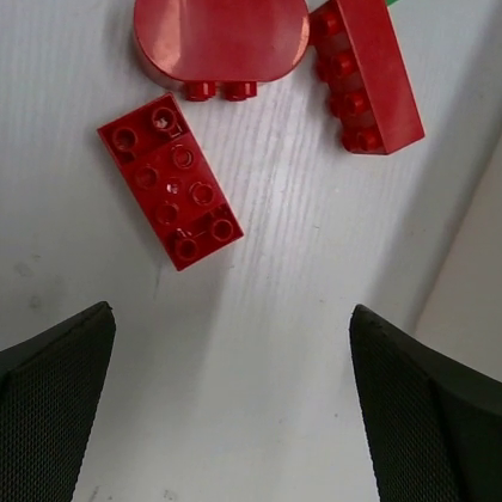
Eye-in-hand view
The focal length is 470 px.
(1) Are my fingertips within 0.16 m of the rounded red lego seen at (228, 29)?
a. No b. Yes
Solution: b. Yes
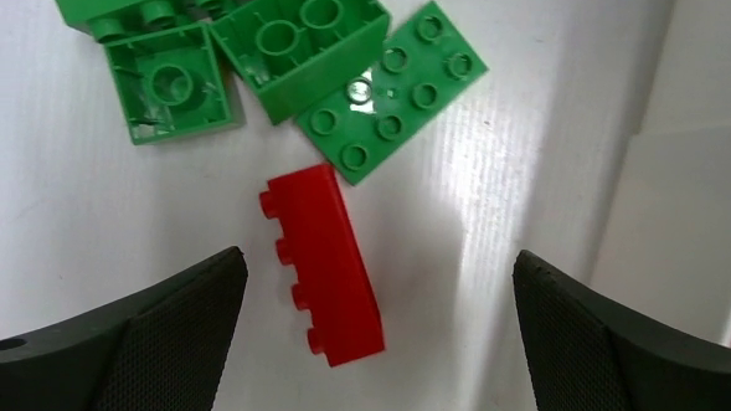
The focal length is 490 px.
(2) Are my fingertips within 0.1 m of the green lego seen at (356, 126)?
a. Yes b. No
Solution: a. Yes
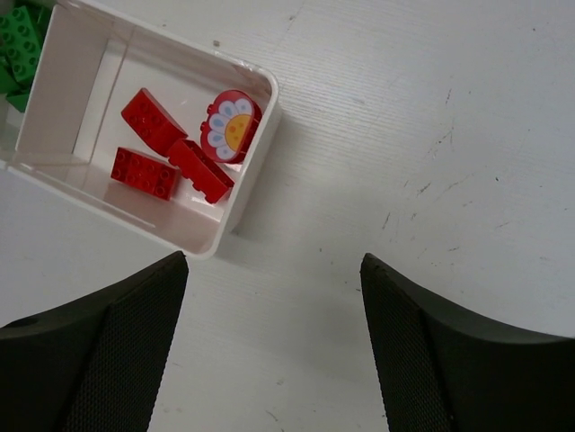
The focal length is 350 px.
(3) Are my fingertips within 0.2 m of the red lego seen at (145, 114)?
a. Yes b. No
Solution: b. No
